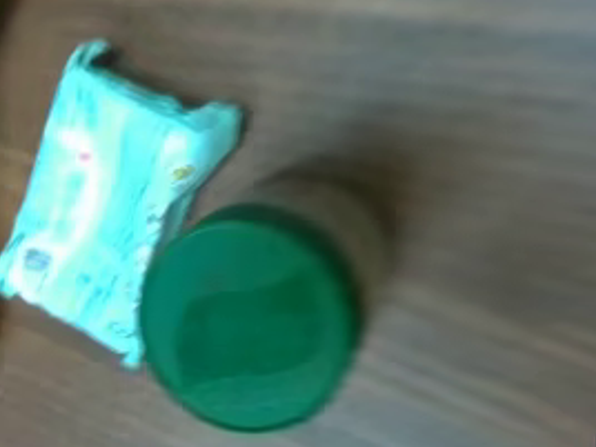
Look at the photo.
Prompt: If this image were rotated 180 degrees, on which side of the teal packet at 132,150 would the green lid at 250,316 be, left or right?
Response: left

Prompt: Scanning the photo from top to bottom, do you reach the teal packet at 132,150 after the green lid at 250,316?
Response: no

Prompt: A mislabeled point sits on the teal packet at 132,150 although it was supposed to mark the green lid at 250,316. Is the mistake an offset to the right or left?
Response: left

